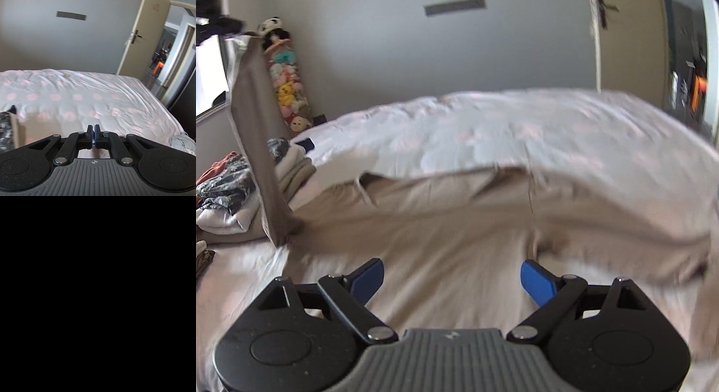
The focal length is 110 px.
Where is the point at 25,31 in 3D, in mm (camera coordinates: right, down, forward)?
(-1006, -950, 1124)

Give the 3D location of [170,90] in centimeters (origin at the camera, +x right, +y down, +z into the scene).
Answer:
(133.5, -14.9, 176.3)

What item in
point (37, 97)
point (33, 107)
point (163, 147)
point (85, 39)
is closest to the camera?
point (163, 147)

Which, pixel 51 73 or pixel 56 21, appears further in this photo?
pixel 56 21

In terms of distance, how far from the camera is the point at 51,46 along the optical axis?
1.431m

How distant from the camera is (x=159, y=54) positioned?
3.791 m

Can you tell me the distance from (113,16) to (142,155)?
6.165ft

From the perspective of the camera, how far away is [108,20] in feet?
4.681

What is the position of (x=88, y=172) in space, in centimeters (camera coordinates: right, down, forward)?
(-0.5, 4.0, 5.0)

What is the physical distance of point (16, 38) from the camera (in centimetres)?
112.6

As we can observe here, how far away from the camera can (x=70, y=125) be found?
561 millimetres

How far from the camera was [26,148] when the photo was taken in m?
0.062

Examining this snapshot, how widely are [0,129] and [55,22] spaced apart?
152.2 centimetres

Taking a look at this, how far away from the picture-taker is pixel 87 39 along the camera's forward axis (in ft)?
5.092

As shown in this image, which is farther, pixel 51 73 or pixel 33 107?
pixel 51 73

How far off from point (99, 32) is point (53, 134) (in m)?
1.594

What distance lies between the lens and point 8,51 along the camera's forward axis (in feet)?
3.869

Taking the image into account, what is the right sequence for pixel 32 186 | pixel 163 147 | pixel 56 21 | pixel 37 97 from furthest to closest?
pixel 56 21, pixel 37 97, pixel 163 147, pixel 32 186

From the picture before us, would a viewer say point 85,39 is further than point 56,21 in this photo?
Yes

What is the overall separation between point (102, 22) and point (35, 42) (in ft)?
3.407

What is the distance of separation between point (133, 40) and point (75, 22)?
950 mm

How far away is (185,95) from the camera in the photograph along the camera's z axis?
1.532 m

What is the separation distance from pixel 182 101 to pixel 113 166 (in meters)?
2.141
